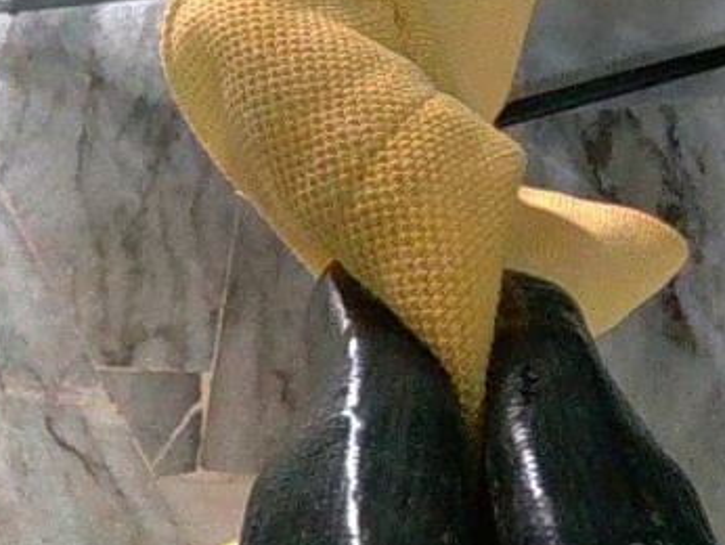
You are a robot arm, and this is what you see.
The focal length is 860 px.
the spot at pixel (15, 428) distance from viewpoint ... 747 millimeters.
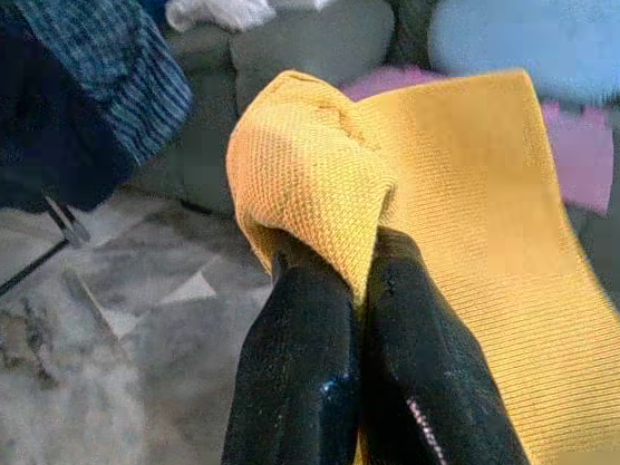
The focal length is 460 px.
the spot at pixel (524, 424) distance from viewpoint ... 99 millimeters.
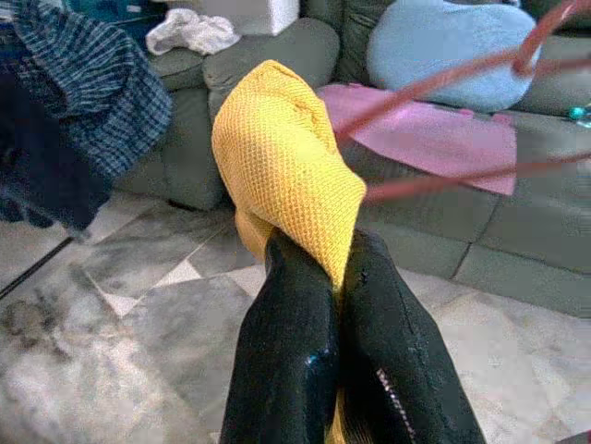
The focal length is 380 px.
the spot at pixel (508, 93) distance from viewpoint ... 1031 millimeters.
